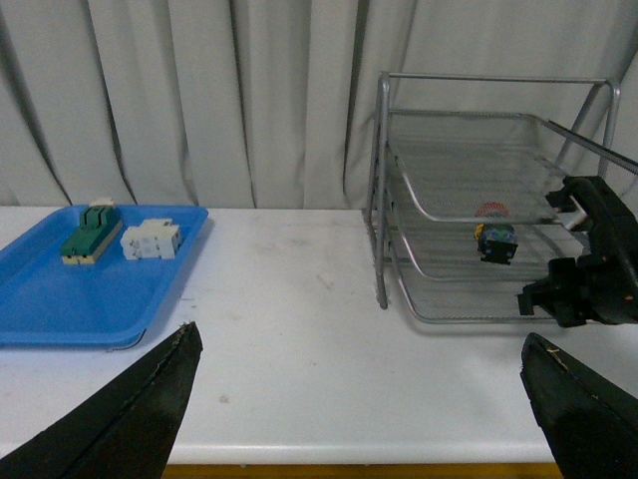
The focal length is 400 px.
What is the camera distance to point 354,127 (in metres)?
0.651

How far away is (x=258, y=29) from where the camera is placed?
0.563 m

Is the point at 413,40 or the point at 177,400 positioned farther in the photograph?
the point at 413,40

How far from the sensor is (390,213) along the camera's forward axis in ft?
1.947

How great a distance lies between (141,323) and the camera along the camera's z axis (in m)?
0.439

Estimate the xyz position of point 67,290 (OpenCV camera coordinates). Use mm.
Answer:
(-336, 60, 528)

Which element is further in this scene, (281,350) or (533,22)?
(533,22)

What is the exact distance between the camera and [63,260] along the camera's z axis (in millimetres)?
579

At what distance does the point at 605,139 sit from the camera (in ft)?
1.669

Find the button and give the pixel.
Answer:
(496, 242)

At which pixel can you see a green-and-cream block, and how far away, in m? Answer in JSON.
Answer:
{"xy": [90, 232], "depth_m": 0.609}

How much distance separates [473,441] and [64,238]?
0.655 m

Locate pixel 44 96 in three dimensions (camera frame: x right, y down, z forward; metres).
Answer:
(-0.433, -0.235, 0.622)

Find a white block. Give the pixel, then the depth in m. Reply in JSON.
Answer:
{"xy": [150, 240], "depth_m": 0.585}

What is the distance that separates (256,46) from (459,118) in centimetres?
32.6

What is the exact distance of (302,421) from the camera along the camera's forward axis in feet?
1.193

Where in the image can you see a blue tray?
(61, 300)

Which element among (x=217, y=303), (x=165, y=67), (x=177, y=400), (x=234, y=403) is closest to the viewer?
(x=177, y=400)

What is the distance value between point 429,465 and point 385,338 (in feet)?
0.479

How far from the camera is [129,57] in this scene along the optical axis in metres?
0.592

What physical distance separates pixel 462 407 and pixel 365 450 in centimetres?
10.8

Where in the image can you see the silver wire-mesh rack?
(478, 150)
